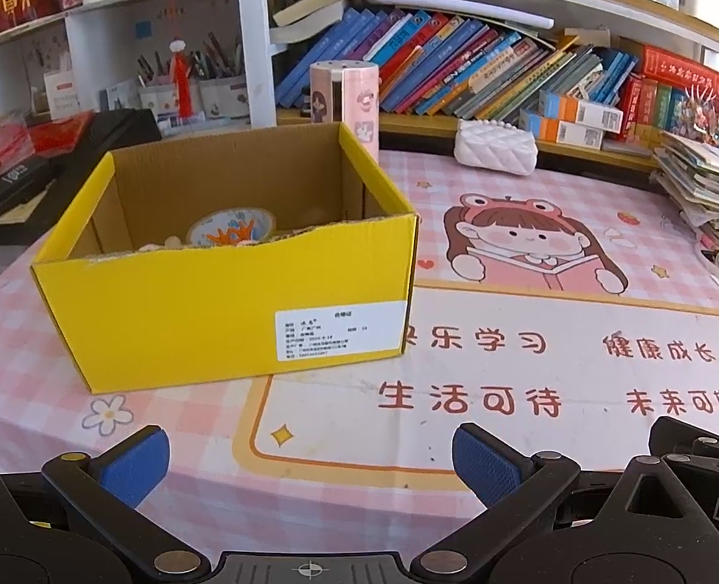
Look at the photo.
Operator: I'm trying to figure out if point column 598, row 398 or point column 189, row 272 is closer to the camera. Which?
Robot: Between point column 598, row 398 and point column 189, row 272, the one more in the foreground is point column 189, row 272.
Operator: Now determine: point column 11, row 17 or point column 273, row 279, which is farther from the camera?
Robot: Of point column 11, row 17 and point column 273, row 279, the more distant from the viewpoint is point column 11, row 17.
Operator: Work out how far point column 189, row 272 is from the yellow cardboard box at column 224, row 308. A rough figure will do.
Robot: The Euclidean distance from point column 189, row 272 to the yellow cardboard box at column 224, row 308 measures 35 millimetres.
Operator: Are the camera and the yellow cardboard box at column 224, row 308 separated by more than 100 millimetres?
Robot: Yes
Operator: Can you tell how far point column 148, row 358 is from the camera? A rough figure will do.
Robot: In this image, the depth of point column 148, row 358 is roughly 282 millimetres.
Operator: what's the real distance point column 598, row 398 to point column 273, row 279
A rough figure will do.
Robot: A straight line from point column 598, row 398 to point column 273, row 279 would be 256 millimetres long.
